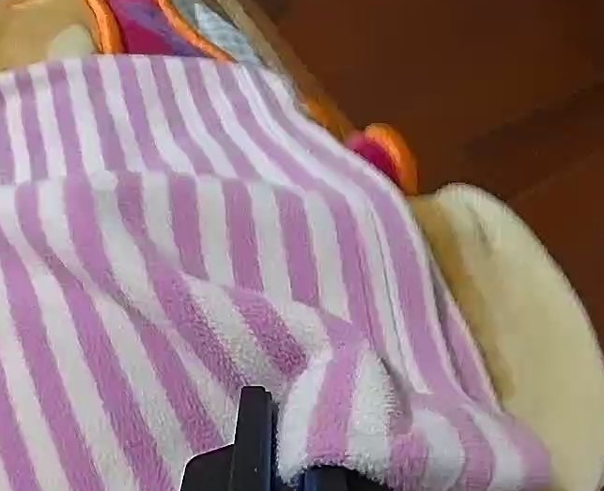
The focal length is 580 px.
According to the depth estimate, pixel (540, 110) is 83.7 centimetres from the camera.
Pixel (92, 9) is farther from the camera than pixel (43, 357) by 16.2 centimetres.
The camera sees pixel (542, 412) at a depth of 17.3 centimetres.
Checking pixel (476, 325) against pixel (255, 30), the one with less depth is pixel (476, 325).
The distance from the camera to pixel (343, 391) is 11.1 centimetres.
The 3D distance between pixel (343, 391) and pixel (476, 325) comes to 9.5 centimetres.
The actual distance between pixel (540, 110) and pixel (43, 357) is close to 86.7 centimetres.
